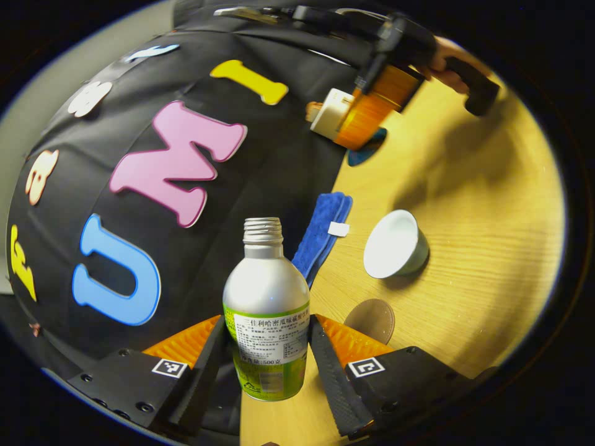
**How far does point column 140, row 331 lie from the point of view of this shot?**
It's about 34.8 cm away.

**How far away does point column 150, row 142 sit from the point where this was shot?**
40.0 cm from the camera.

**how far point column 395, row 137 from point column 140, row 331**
About 90.5 cm, straight-line.

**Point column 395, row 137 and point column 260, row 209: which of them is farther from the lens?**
Point column 260, row 209, by depth.

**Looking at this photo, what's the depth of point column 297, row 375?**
Point column 297, row 375 sits about 11.4 cm away.

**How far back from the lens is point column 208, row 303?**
It's about 45.1 cm away.

